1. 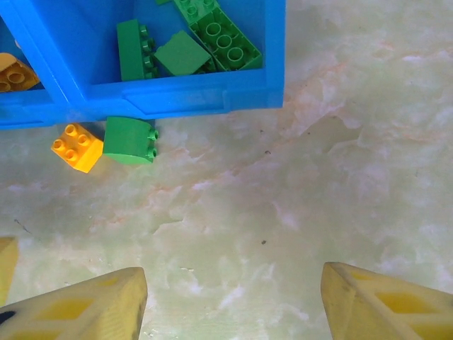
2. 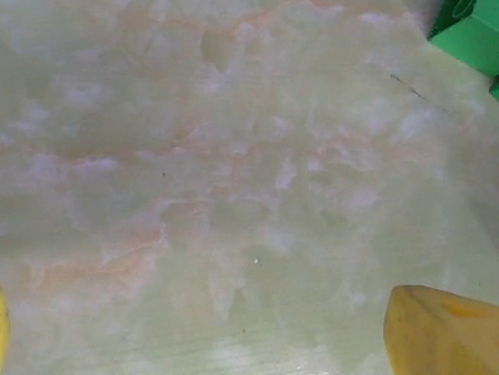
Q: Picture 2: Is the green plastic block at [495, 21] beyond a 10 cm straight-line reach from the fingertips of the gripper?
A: Yes
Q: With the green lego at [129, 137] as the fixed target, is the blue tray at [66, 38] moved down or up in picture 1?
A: Down
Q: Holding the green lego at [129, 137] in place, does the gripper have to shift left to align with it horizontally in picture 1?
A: Yes
